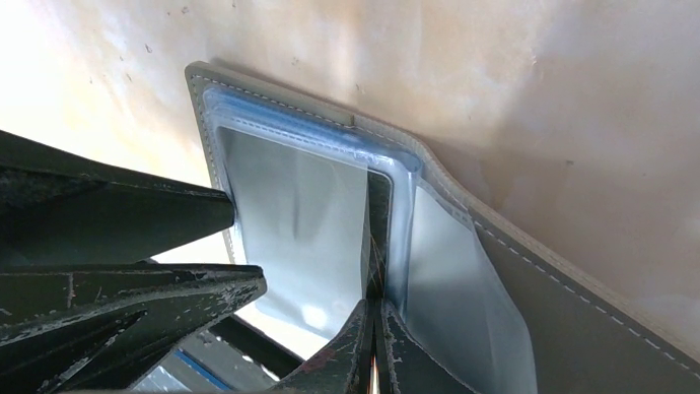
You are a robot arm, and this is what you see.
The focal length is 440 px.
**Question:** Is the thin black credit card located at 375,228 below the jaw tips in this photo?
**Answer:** no

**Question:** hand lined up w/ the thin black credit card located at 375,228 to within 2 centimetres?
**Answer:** no

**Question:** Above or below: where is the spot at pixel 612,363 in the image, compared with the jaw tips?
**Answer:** below

